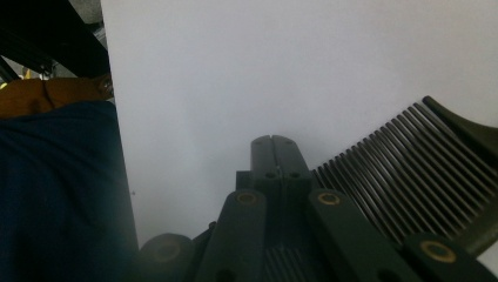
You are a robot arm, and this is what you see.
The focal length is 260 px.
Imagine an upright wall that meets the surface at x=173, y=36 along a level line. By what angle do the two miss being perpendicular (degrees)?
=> 0°.
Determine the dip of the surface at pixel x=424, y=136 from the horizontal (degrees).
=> 6°.
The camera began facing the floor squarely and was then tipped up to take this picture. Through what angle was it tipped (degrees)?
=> 22°.
